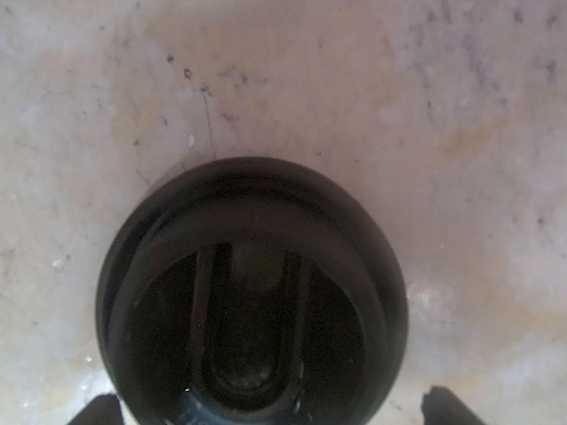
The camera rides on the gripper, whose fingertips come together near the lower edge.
Input: I want to know how far the black lid is from the camera. Give it in centimetres.
Output: About 10.8 cm
Input: In end-effector terms, how much left/right and up/down until the tool tip points at the black lid, in centimetres?
Output: Left by 0.6 cm; up by 1.5 cm
